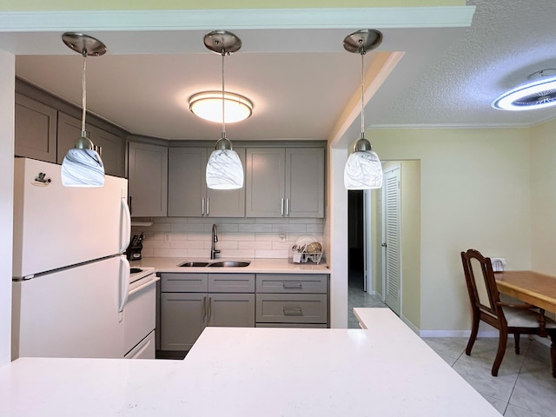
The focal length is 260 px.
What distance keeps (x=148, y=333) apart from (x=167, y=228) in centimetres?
126

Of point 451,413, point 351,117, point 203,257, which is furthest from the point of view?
point 203,257

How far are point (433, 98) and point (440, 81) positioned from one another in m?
0.34

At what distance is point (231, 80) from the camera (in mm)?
1573

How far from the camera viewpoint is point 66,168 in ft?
2.64

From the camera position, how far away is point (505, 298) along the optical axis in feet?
9.16

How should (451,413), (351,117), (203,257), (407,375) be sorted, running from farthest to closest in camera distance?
1. (203,257)
2. (351,117)
3. (407,375)
4. (451,413)

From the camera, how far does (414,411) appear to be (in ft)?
2.26

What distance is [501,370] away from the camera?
2.32m

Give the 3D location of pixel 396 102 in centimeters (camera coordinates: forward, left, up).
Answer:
(224, -103, 92)

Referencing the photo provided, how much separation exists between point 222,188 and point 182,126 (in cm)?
185

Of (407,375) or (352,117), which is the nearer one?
(407,375)

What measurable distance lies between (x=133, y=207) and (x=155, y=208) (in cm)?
21

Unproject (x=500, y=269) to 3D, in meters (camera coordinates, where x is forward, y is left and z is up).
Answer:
(2.77, -2.39, -0.66)

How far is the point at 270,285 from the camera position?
8.33 feet

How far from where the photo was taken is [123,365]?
2.93 ft

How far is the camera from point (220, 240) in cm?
316

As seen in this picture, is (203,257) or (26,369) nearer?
(26,369)

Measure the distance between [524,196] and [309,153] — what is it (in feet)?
7.89

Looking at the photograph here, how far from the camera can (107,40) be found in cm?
86

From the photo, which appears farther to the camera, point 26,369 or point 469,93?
point 469,93

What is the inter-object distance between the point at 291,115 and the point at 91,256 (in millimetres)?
1722

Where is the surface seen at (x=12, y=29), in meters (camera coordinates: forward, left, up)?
(0.81, 0.83, 0.56)
